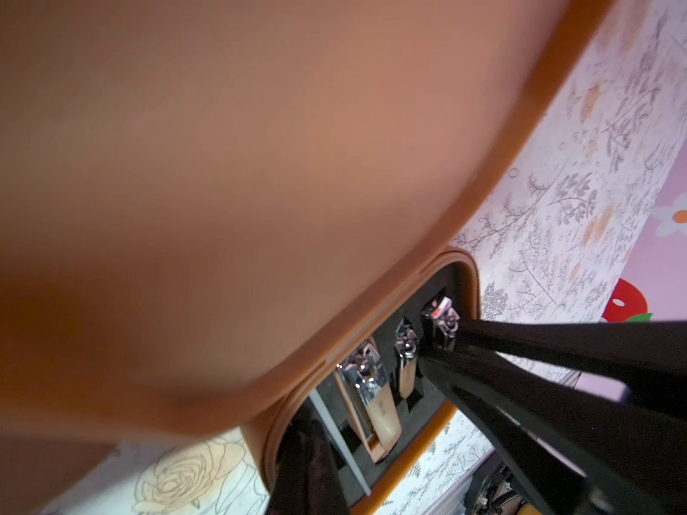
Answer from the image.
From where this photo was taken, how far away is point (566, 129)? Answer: 181 mm
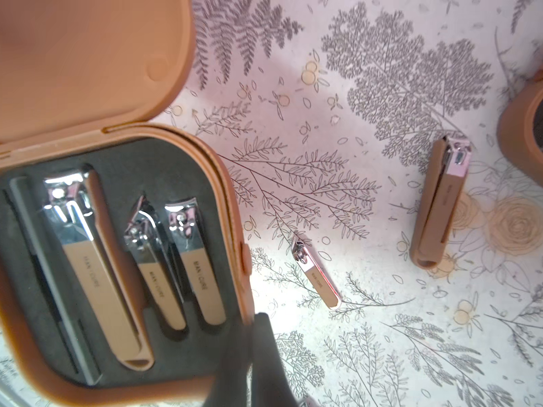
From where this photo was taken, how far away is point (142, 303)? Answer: 94 mm
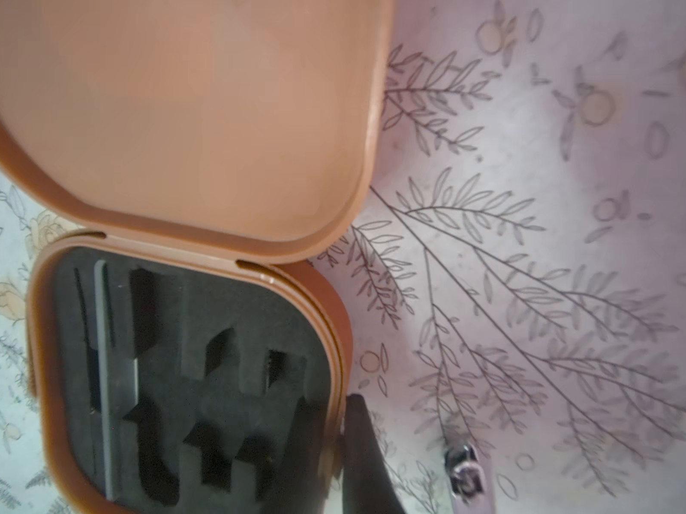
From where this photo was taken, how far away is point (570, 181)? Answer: 86 mm
